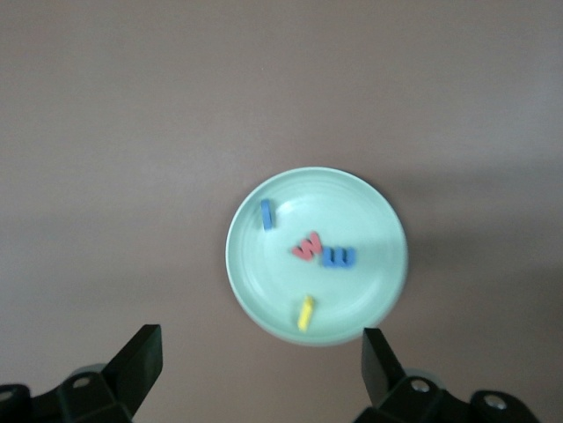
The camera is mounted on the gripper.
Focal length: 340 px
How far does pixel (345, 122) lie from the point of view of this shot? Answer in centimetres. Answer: 38.4 centimetres
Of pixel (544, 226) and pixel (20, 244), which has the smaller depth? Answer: pixel (544, 226)
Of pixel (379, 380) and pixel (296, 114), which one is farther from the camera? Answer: pixel (296, 114)
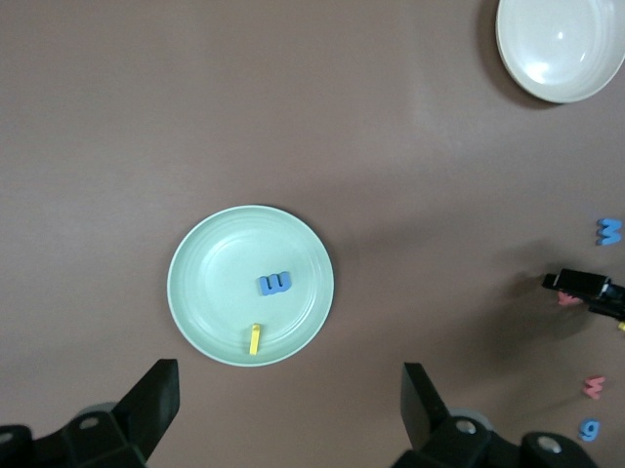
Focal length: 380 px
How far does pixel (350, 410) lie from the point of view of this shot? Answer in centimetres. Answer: 52.3 centimetres
